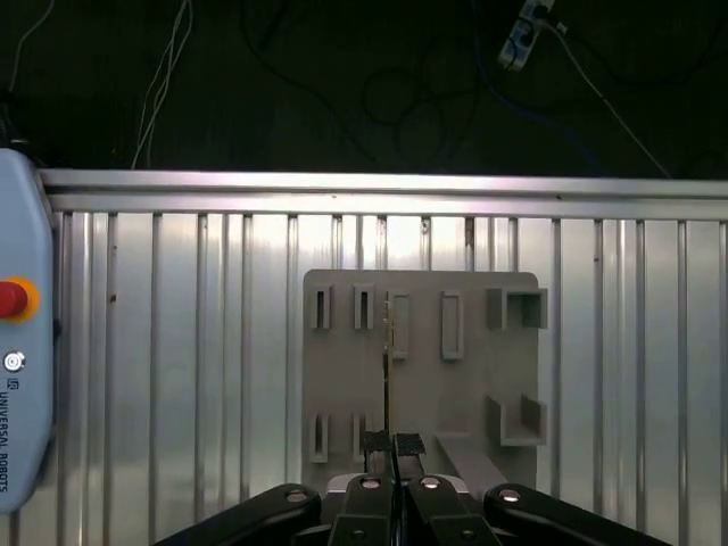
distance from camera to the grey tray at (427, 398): 394 millimetres
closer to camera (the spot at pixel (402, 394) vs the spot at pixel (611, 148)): the spot at pixel (402, 394)
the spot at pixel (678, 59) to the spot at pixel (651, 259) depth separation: 857 millimetres
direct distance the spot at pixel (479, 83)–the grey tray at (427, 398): 1108 millimetres
